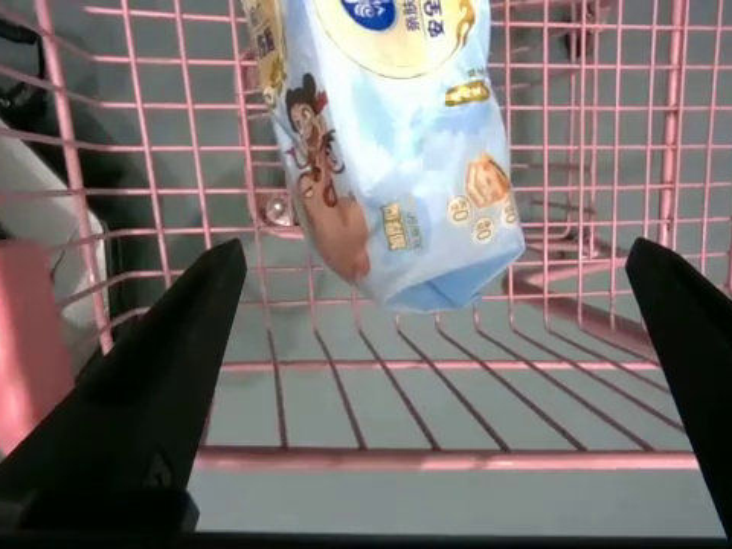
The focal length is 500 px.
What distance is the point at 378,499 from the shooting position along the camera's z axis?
37.23 inches

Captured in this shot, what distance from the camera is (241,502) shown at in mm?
926

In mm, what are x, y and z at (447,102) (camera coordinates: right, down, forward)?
(32, -66, 193)

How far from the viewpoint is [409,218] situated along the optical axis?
195 millimetres

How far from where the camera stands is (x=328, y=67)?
0.185 m

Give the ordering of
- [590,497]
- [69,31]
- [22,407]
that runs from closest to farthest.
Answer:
[22,407] → [69,31] → [590,497]

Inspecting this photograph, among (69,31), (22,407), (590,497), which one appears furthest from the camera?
(590,497)

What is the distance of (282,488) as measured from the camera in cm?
92.6

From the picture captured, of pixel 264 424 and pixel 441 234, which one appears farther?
pixel 264 424

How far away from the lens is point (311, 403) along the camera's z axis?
888 millimetres

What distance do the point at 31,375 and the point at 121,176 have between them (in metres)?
0.707

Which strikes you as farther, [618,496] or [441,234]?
[618,496]

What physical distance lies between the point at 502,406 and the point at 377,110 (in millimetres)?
855

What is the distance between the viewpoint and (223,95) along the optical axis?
848 mm

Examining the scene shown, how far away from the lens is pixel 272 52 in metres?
0.210

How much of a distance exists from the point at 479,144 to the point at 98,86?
2.768 feet

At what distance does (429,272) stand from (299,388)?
0.725 meters

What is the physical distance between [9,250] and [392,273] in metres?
0.132

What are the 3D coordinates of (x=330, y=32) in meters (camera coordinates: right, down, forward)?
(-0.013, -0.088, 0.183)

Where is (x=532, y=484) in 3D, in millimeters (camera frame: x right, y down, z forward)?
(329, 415, 967)

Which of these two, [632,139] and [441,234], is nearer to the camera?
[441,234]

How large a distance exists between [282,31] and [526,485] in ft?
3.236

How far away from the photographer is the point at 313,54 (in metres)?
0.187
